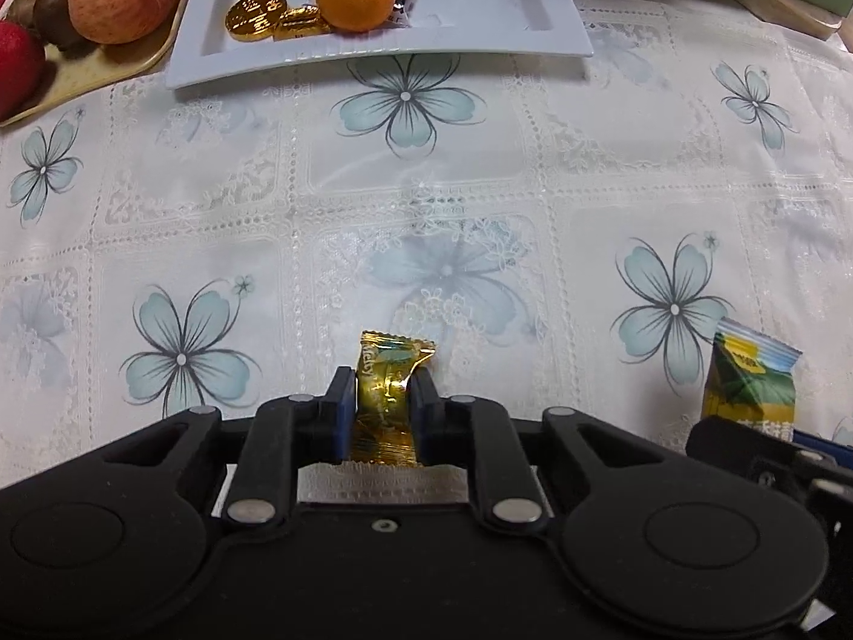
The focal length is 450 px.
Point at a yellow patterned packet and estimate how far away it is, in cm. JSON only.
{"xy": [387, 358], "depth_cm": 15.8}
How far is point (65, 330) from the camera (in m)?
0.215
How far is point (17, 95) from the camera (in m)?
0.239
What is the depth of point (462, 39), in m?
0.219
